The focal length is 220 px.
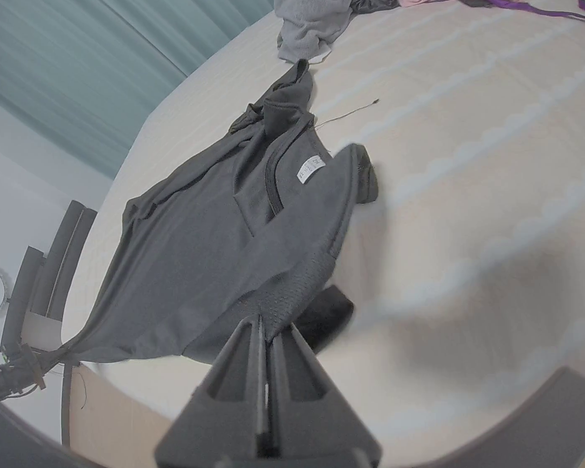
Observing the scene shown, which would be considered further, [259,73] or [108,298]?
[259,73]

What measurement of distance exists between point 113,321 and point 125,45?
5.724ft

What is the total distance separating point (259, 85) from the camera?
0.36m

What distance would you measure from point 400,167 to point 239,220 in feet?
0.54

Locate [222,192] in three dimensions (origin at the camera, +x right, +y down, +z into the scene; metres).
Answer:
(-0.090, -0.053, 0.267)

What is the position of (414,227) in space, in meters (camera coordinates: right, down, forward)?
(0.089, -0.003, 0.149)

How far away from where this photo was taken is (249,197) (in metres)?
0.23

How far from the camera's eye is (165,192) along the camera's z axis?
1.166 feet

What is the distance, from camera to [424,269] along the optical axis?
5.37 inches

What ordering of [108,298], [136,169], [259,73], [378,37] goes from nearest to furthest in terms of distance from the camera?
[378,37]
[108,298]
[259,73]
[136,169]

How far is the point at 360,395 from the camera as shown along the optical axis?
0.408ft

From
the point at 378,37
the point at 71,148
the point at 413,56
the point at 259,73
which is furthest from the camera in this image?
the point at 71,148

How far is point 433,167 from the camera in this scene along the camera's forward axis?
15.5cm

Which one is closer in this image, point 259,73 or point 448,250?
point 448,250

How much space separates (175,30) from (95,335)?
1.66 meters

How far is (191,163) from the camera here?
1.136ft

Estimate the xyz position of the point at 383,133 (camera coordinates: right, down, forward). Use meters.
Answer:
(0.090, -0.093, 0.189)

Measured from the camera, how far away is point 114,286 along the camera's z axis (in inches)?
12.89

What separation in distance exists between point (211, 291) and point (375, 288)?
0.493ft

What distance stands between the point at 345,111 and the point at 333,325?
0.716ft

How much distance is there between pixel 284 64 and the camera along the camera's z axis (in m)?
0.35

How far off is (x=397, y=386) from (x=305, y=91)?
313 millimetres

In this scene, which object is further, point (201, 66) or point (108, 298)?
point (201, 66)
